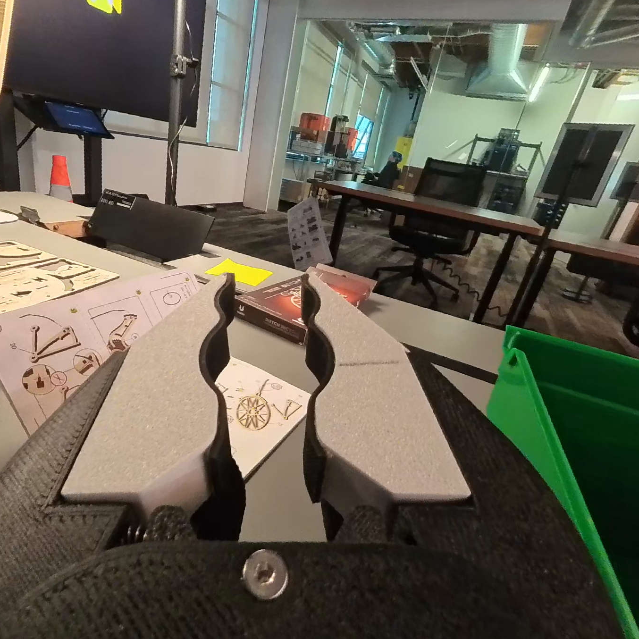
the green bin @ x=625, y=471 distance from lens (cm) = 23.0
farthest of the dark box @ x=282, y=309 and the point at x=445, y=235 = point at x=445, y=235
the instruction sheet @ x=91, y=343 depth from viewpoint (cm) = 22.6
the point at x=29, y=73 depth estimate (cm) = 127.4
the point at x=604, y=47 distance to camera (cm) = 448.9
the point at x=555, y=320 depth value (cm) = 321.9
